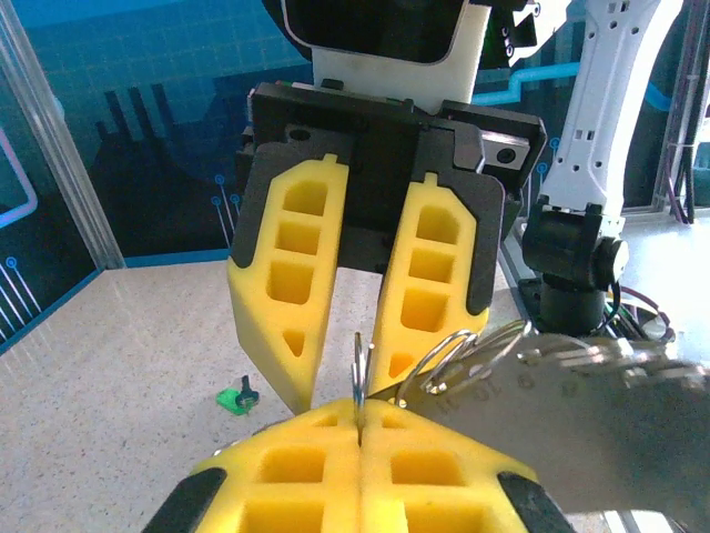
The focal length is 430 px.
<question>Taking depth into account, what's the distance between the green key at (235, 396) and pixel (539, 465)? Answer in cm. A rough figure will do. Digits only.</question>
<answer>41</answer>
<question>Which of pixel (324, 129) and the green key at (235, 396) is at the greater distance from the camera?</question>
<answer>green key at (235, 396)</answer>
<question>Please determine whether pixel (475, 382) is closer to the camera than pixel (445, 506). Reply YES or NO.</question>
<answer>NO</answer>
<question>What distance is pixel (594, 351) from the camera at? Answer in cm. A rough figure will do. Digits only.</question>
<answer>9</answer>
<question>please estimate depth for pixel (677, 150)
Answer in cm. A rough figure will do. Digits only.</question>
<answer>65</answer>
<question>Can you tell me which is farther away, pixel (539, 465) or pixel (42, 239)?</question>
<answer>pixel (42, 239)</answer>
<question>Estimate the real-world distance between pixel (324, 129) and pixel (42, 239). Answer in cm. A rough figure will do. Digits only.</question>
<answer>80</answer>
